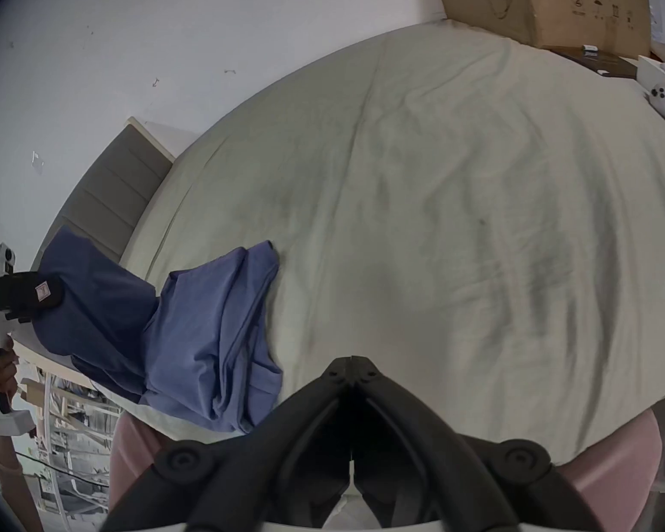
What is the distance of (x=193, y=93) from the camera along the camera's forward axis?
828 millimetres

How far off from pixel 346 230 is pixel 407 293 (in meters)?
0.09

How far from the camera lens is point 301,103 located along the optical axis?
47.7 centimetres

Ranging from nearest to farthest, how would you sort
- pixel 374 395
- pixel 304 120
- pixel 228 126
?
pixel 374 395 < pixel 304 120 < pixel 228 126

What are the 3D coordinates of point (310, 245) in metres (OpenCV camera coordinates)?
(-0.022, -0.020, 0.238)

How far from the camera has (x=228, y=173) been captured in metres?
0.45

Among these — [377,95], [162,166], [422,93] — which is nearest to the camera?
[422,93]

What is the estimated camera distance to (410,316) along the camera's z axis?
16.3 cm

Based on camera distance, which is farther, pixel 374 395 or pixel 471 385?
pixel 471 385

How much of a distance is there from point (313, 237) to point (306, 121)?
11.40 inches

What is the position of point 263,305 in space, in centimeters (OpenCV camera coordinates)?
(-6.7, 3.9, 23.0)

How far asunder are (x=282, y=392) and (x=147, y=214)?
3.153ft

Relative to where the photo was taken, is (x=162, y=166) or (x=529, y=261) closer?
(x=529, y=261)

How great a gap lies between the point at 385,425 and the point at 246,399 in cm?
16.1

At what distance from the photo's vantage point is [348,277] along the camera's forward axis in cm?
20.2

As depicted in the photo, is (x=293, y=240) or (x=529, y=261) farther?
(x=293, y=240)

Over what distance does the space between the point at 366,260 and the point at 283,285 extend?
8.5cm

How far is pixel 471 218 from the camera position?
0.17 m

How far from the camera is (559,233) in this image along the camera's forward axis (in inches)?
5.05

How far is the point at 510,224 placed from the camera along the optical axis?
0.15m

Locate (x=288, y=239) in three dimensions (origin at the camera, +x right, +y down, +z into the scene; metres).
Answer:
(-0.047, -0.028, 0.258)

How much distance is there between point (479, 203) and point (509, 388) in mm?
143

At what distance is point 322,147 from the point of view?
12.59 inches
